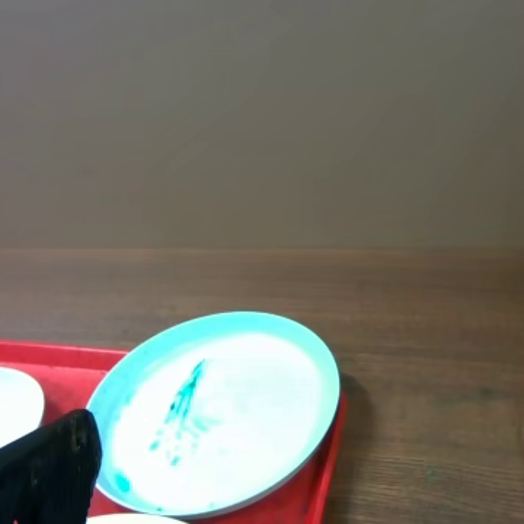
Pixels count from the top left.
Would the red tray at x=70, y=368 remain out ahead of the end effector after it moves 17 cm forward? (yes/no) yes
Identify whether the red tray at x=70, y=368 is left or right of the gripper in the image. left
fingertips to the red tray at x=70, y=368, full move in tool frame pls 23.1 cm left, 19.3 cm down, 26.9 cm forward
